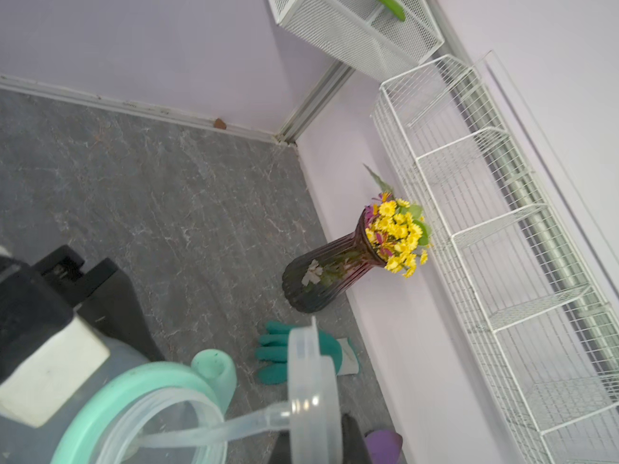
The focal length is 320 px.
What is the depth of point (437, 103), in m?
0.56
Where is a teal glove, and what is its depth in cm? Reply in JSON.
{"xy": [275, 340], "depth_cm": 51.5}
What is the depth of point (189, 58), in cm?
53.6
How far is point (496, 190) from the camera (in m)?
0.51
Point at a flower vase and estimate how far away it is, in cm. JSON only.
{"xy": [325, 271], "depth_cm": 52.7}
